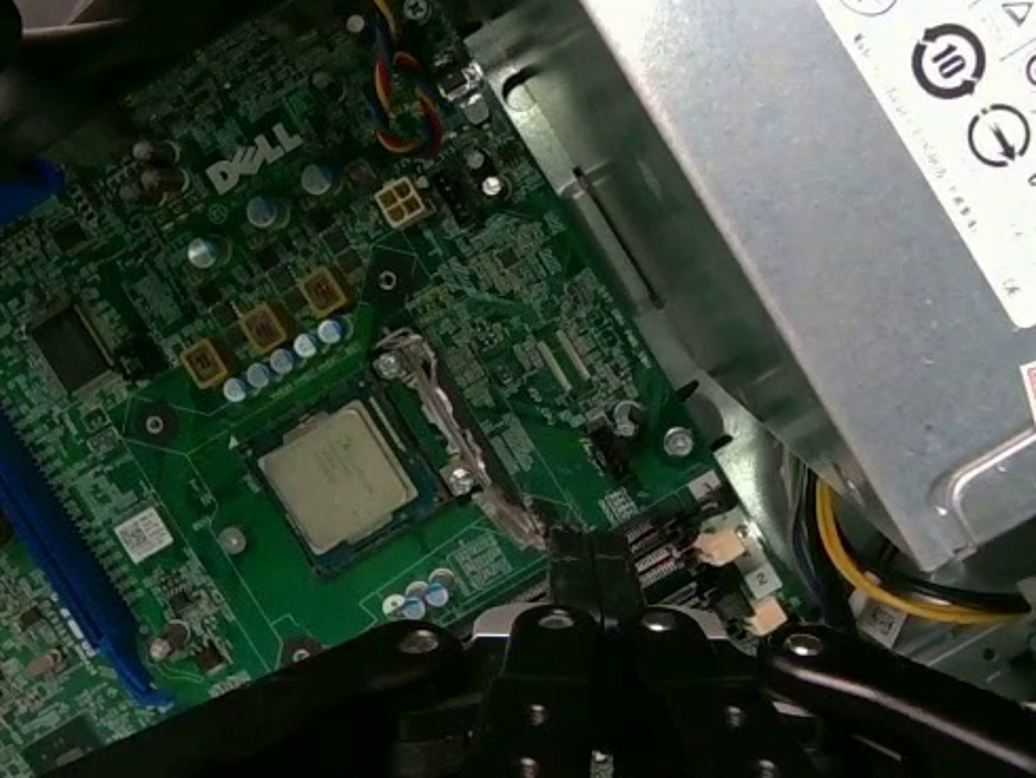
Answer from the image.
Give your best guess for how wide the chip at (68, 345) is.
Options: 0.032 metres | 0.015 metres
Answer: 0.015 metres
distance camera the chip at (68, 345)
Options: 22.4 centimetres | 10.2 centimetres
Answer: 22.4 centimetres
